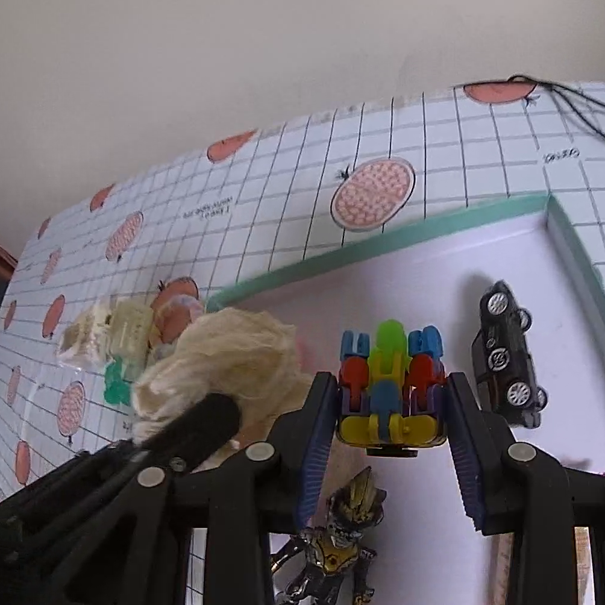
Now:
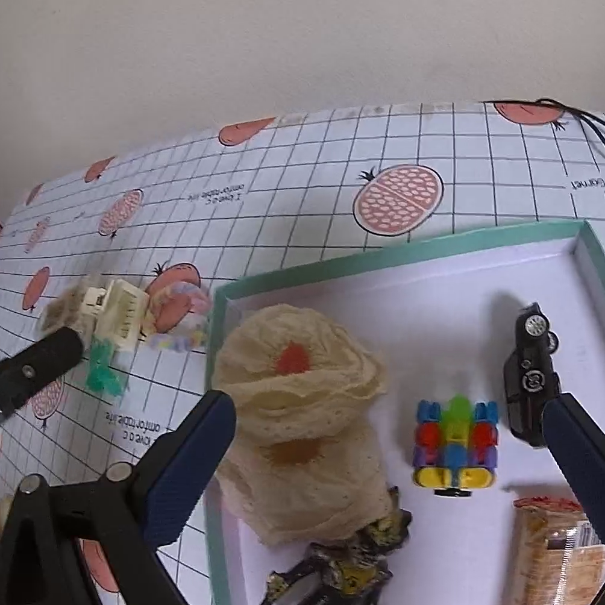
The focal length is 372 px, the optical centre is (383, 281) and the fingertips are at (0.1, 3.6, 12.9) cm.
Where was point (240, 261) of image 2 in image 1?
[232, 269]
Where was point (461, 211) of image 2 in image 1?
[432, 198]
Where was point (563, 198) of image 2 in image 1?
[535, 173]
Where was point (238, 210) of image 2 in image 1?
[228, 221]
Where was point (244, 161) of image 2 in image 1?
[232, 175]
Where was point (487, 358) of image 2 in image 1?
[457, 340]
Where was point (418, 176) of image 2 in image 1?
[390, 169]
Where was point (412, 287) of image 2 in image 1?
[385, 276]
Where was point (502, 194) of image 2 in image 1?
[473, 176]
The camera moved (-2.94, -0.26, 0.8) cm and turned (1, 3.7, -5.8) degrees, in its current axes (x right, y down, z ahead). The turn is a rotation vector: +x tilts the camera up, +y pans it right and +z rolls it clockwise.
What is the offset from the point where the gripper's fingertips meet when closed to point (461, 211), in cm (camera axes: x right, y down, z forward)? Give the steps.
Match in image 1: (432, 198)
Lens distortion: small
Without the rotation = (432, 198) rotated by (-1, -3.7, 5.8) degrees = (415, 209)
Shift in x = 415 − 461 = -46 px
Pixels from centre = 415 − 383 = 32 px
Depth = (focal length × move right − pixels from centre × move ahead) ÷ shift = (372 × (-2.94) − 32 × 0.8) ÷ (-46) = (-1093.68 − 25.6) ÷ (-46) = -1119.28 ÷ (-46) = 24.3 cm
Right of the camera ≈ 5.2 cm
Down from the camera ≈ -4.8 cm
Offset = (right, down, depth) − fingertips = (5.2, -4.8, 24.3) − (0.1, 3.6, 12.9) = (5.1, -8.4, 11.4) cm
Between the fingers? no
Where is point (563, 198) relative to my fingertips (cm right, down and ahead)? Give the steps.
Match in image 1: (535, 173)
Lens distortion: too large to triangulate
Depth by eye ≈ 23.2 cm
Right of the camera ≈ 12.5 cm
Down from the camera ≈ -5.8 cm
Offset = (right, down, depth) − fingertips = (12.5, -5.8, 23.2) − (0.1, 3.6, 12.9) = (12.4, -9.4, 10.3) cm
Between the fingers? no
